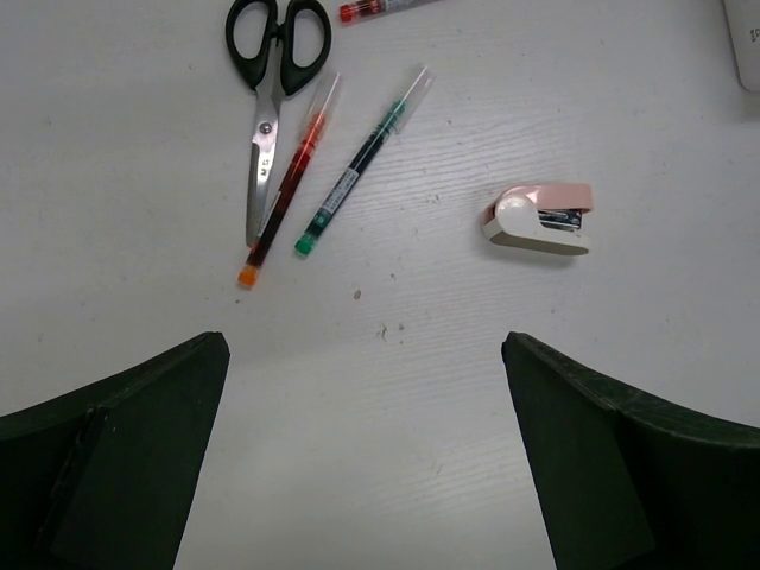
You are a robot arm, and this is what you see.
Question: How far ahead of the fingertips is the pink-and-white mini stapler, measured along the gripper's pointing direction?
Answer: 122 millimetres

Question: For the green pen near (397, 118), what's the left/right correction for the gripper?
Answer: Right 15 millimetres

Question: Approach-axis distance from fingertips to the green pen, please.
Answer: 183 millimetres

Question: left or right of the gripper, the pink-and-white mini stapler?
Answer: Right

